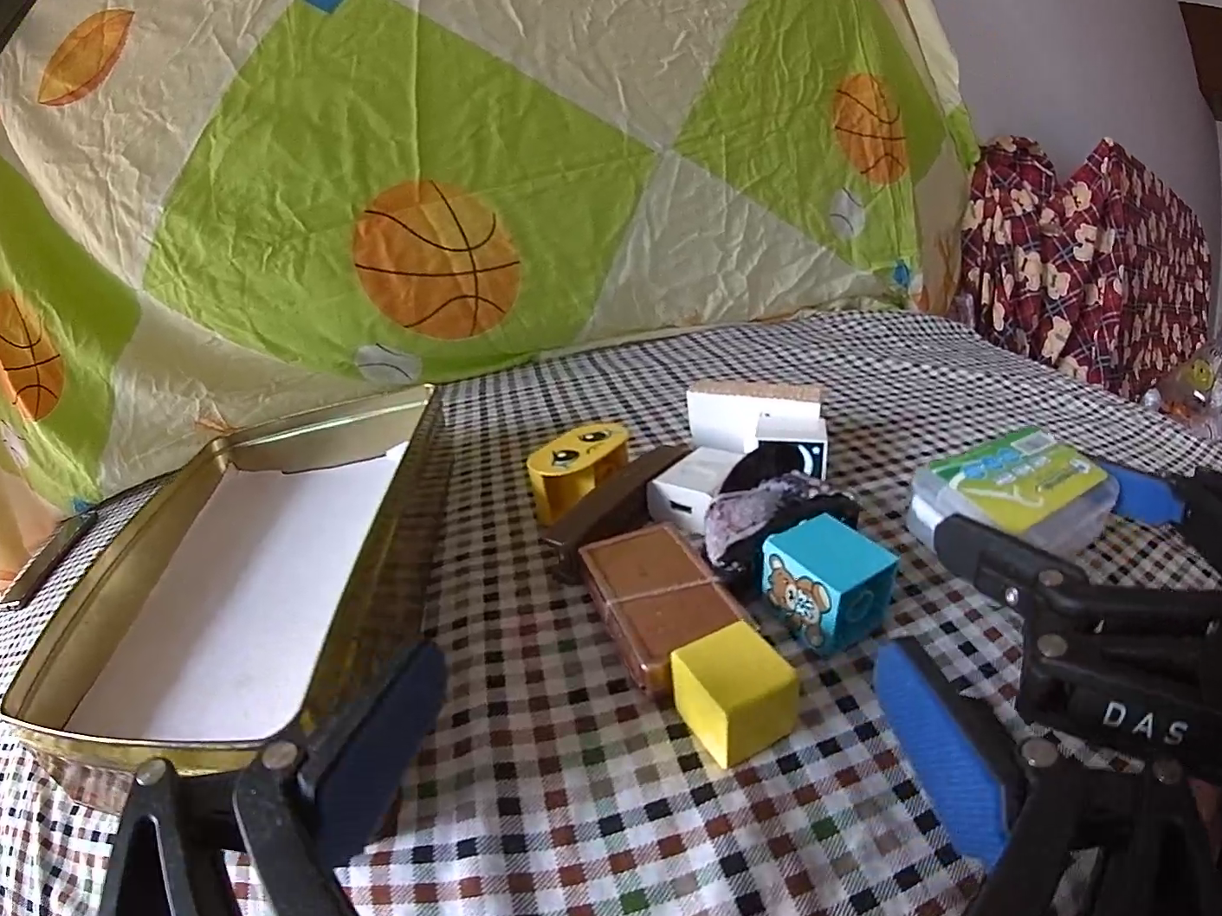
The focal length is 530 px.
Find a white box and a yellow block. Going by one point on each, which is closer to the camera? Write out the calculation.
White box: at (724, 409), depth ≈ 29.5 cm
Yellow block: at (733, 691), depth ≈ 12.8 cm
Depths: 12.8 < 29.5
Closer to the camera: yellow block
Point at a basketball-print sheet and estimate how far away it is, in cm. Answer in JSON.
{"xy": [295, 155], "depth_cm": 31.0}
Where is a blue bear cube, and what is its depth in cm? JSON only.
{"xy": [830, 577], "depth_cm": 16.2}
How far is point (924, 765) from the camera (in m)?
0.078
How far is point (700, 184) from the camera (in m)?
0.486
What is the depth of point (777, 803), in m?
0.124
